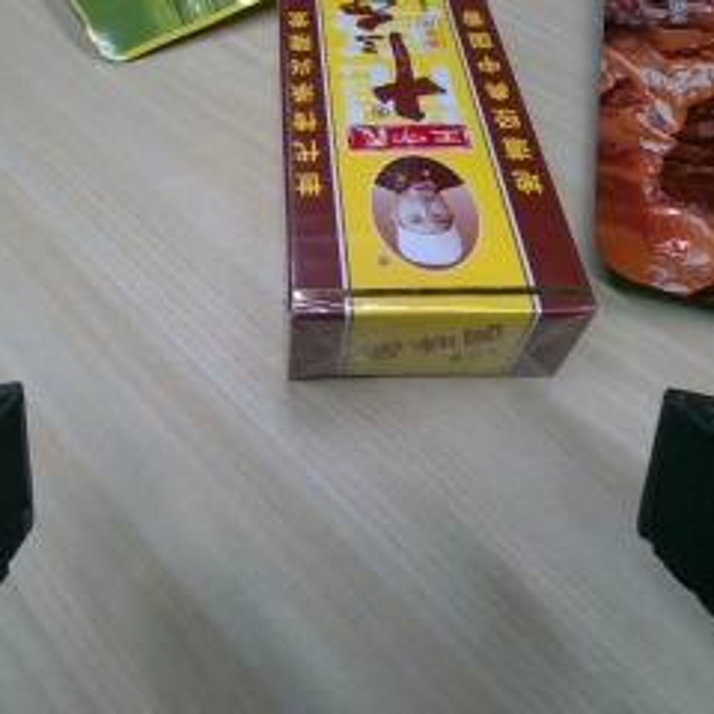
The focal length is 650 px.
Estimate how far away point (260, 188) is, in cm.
17.3
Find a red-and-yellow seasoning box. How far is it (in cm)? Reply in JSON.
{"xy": [438, 290], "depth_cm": 12.2}
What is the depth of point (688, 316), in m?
0.149
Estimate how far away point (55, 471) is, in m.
0.130
